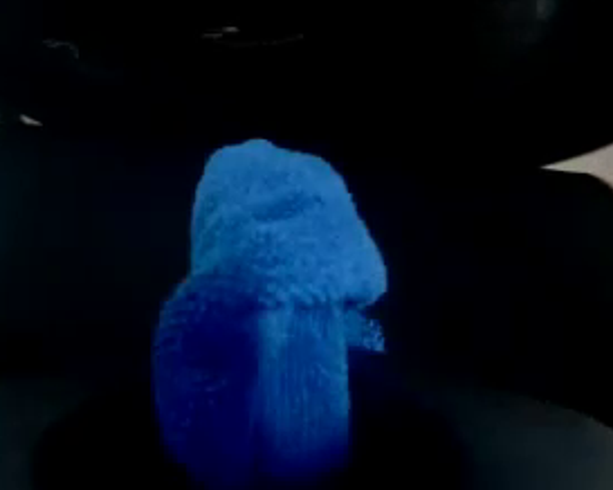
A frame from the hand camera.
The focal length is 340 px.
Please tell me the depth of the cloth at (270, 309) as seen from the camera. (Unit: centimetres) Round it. 6 centimetres
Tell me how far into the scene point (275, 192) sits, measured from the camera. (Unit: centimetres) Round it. 7 centimetres
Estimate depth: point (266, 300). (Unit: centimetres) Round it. 6 centimetres
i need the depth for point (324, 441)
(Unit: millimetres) 59 millimetres
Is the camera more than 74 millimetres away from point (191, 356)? No
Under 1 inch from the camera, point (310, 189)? No
